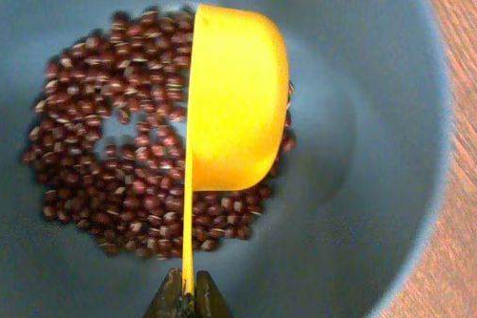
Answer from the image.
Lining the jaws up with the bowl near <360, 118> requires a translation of 0.078 m to the right and 0.034 m up.
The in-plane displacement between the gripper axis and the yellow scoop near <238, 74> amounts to 0.016 m to the right and 0.057 m up.
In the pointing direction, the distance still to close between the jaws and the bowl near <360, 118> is 0.069 m.
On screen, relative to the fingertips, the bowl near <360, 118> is higher.
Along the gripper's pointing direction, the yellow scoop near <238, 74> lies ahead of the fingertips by 0.037 m.
